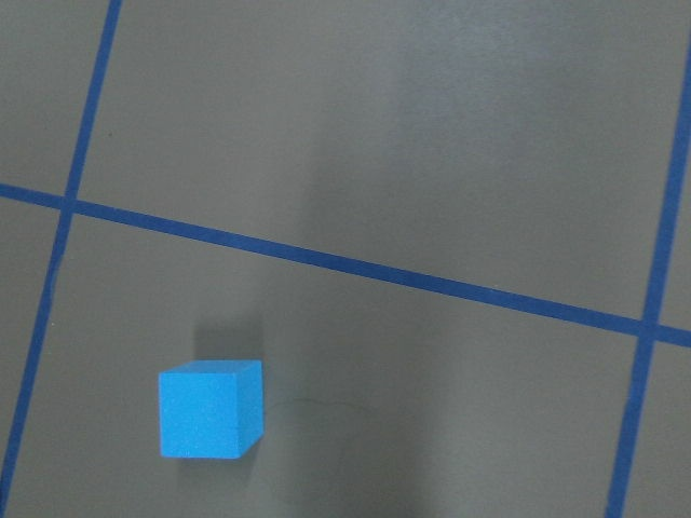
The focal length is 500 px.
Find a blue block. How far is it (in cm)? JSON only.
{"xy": [209, 398], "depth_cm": 28.7}
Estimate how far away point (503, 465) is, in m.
0.313
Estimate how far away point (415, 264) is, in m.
0.328
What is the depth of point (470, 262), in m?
0.323
